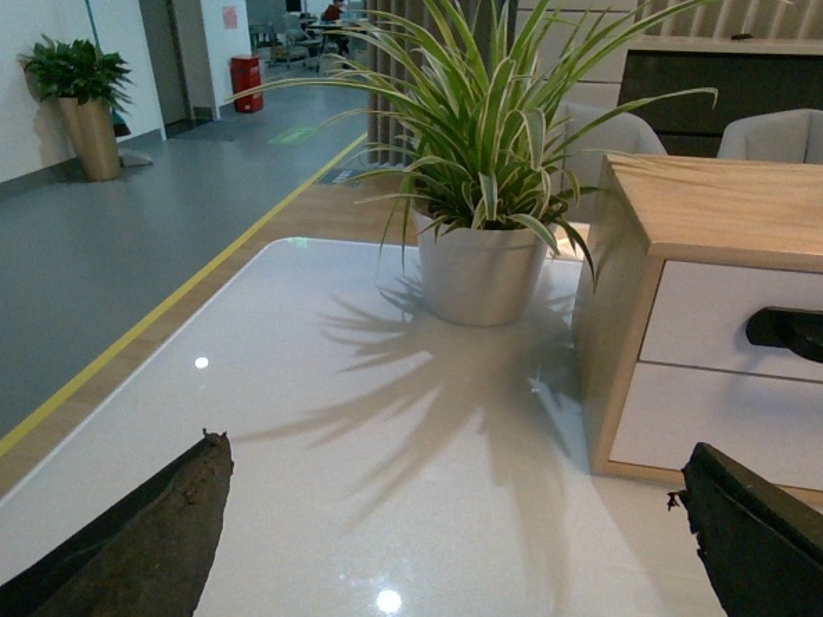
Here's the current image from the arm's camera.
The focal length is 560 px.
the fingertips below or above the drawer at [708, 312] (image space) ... below
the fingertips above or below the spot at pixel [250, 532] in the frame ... above
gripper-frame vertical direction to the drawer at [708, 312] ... down
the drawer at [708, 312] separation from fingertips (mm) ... 330
